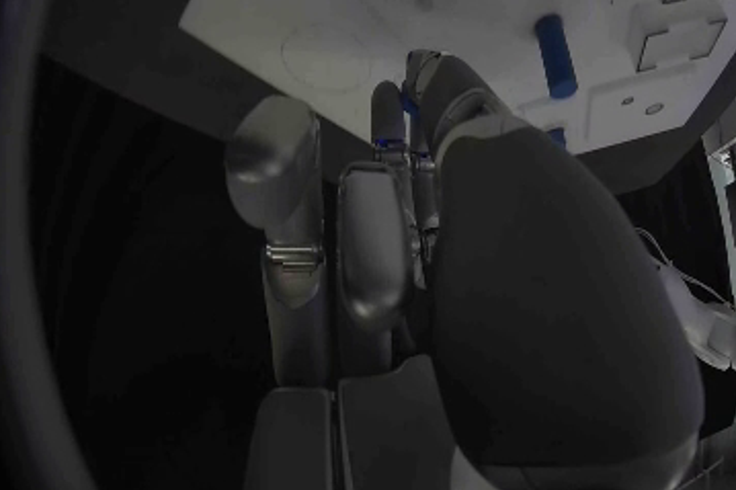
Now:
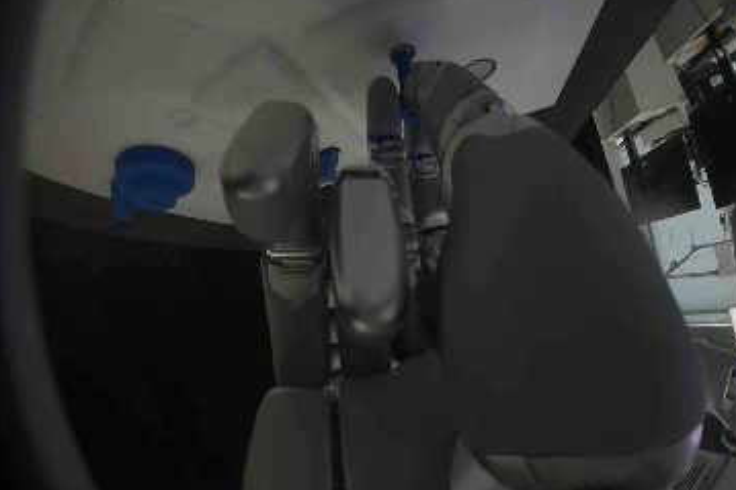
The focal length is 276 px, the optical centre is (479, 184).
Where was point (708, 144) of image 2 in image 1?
out of view
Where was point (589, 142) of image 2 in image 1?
[697, 157]
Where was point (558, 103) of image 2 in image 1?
[685, 126]
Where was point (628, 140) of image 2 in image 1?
[733, 157]
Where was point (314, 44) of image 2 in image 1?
[594, 93]
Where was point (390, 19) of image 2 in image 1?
[631, 88]
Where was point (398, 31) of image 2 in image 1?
[631, 92]
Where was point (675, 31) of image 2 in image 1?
out of view
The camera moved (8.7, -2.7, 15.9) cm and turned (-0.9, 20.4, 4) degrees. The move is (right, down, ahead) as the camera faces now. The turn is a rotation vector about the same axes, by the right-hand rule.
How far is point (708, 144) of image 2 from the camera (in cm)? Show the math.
In image 1: out of view, so can't triangulate
Depth ≈ 91.6 cm
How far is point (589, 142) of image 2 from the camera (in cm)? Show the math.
In image 1: (697, 157)
Lens distortion: too large to triangulate
Depth ≈ 139.9 cm
